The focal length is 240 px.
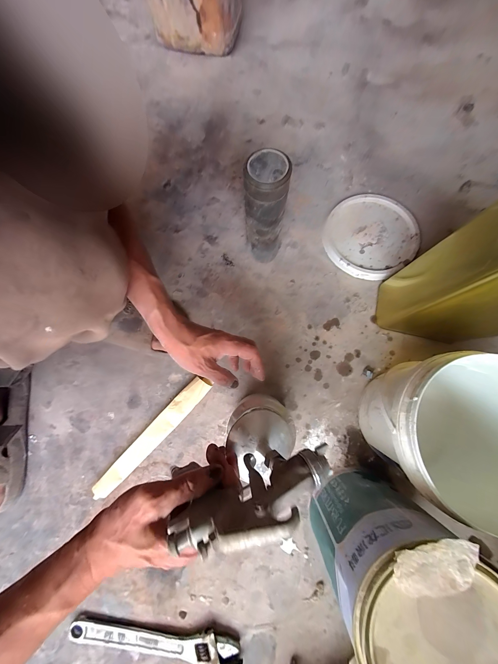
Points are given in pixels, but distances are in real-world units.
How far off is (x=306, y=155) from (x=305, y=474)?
67.5cm

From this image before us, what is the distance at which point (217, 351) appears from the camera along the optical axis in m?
0.303

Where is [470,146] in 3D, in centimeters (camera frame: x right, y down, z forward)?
(53.7, -44.9, 58.4)

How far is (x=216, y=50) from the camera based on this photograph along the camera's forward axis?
0.657 meters

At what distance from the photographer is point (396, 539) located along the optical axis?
24.9 cm

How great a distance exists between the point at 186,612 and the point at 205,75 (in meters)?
1.262

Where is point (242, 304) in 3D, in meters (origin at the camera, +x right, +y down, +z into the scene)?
(-0.016, -0.058, 0.509)

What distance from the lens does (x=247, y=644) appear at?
40.5 cm

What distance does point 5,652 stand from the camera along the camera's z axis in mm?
162

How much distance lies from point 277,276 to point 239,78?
652mm

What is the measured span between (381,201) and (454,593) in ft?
2.077

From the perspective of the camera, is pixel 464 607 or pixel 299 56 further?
pixel 299 56

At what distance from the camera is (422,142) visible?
58.7 centimetres

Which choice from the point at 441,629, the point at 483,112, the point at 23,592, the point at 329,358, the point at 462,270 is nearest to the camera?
the point at 23,592

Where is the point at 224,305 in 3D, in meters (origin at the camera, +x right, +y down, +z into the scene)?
(-0.054, -0.057, 0.508)

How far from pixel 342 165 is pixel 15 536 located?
3.404 feet

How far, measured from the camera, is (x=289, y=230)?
0.530 m

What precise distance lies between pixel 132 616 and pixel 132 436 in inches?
11.66

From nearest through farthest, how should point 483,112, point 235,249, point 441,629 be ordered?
point 441,629 → point 235,249 → point 483,112

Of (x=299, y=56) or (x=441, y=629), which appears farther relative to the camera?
(x=299, y=56)

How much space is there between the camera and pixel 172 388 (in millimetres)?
479

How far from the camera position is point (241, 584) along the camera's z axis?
418mm

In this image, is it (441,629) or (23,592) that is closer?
(23,592)
